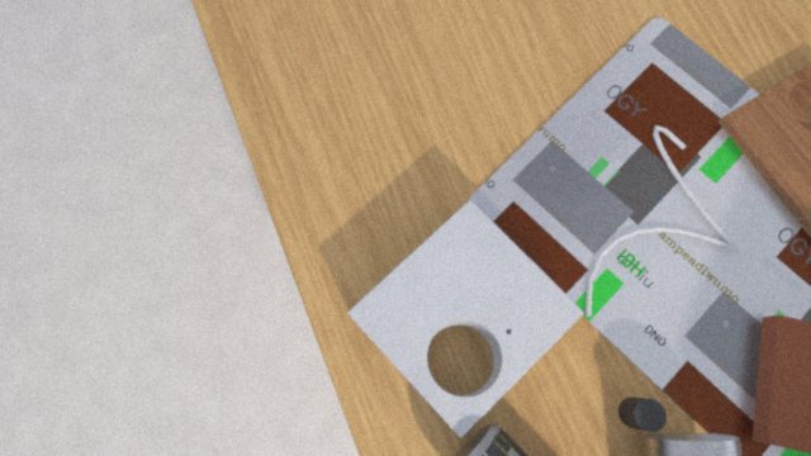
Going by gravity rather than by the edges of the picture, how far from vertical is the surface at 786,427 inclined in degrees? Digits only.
90
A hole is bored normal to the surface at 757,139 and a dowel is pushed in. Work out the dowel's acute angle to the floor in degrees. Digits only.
90
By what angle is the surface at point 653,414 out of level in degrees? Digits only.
0
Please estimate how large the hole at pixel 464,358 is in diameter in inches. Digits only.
2
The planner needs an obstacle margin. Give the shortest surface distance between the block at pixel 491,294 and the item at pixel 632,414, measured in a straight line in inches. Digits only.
3
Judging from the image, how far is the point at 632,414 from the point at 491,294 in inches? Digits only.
5
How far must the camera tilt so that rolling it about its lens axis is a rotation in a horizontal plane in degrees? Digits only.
15
